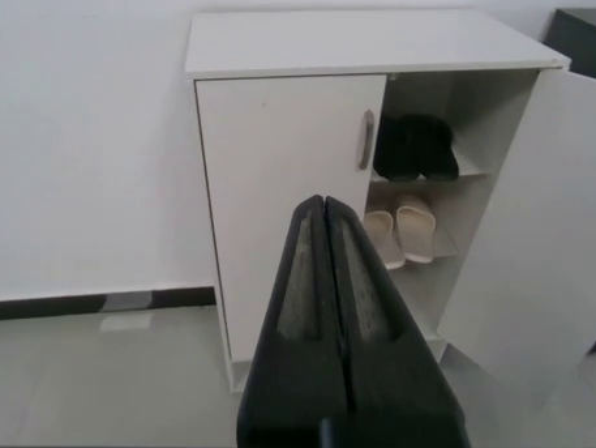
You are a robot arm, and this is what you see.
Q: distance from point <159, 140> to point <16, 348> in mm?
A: About 665 mm
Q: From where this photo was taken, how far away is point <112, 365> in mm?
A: About 1015 mm
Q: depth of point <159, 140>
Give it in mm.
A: About 851 mm
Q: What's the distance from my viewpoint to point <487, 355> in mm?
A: About 870 mm
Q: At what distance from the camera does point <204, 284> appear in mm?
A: About 1106 mm
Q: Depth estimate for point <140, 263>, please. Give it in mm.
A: About 1045 mm
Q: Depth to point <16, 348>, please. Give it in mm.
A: About 1033 mm
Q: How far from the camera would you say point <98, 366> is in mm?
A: About 1010 mm
